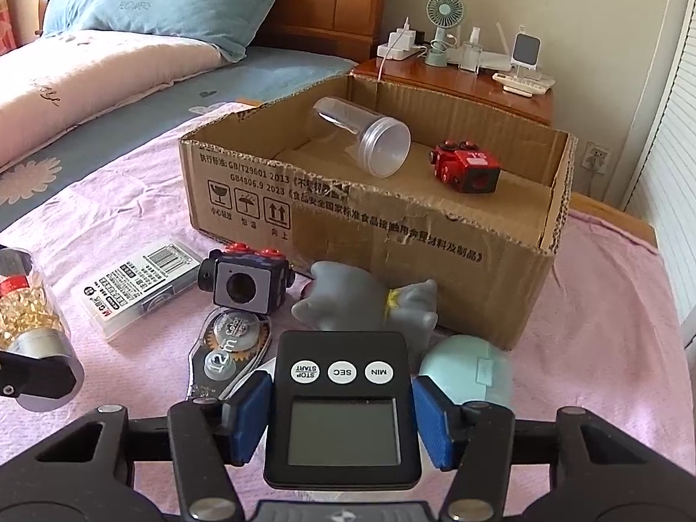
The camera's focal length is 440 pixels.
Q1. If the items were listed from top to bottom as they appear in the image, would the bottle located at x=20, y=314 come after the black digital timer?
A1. No

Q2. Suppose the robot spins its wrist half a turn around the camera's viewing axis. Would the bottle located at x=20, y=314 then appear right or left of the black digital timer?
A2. Right

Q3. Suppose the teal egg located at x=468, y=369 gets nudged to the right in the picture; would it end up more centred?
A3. No

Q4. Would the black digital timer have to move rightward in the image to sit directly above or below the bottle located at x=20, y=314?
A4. No

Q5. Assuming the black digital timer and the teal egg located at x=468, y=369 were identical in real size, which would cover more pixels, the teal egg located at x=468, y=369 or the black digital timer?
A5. The black digital timer

